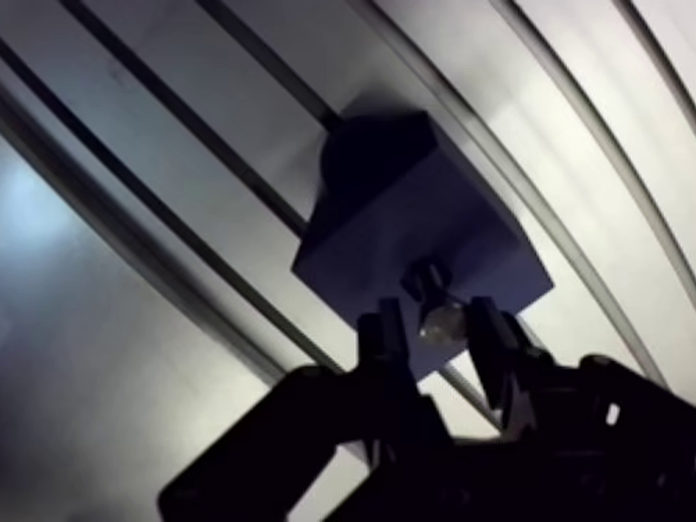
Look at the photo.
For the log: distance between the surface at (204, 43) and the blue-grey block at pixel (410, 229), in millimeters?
My estimate is 136 millimeters.

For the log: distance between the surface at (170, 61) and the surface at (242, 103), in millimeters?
My estimate is 43 millimeters.

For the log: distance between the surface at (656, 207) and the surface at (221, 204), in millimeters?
My estimate is 236 millimeters.

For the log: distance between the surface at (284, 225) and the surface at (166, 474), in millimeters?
My estimate is 220 millimeters.

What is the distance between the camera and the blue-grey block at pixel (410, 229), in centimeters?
19.3 centimeters from the camera.

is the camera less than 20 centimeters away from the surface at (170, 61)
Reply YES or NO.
NO

